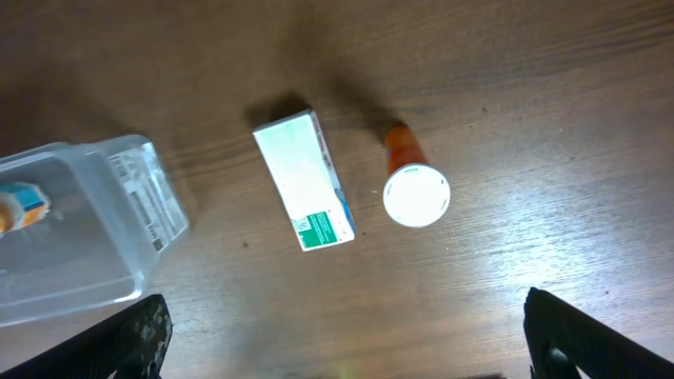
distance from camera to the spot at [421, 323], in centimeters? ~37.1 cm
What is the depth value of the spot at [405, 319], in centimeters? ~37.1 cm
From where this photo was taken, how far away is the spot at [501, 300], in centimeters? ~35.0 cm
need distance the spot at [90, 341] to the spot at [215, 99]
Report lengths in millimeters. ~278 mm
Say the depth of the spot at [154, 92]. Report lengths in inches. ~12.6 in
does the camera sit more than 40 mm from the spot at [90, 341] yes
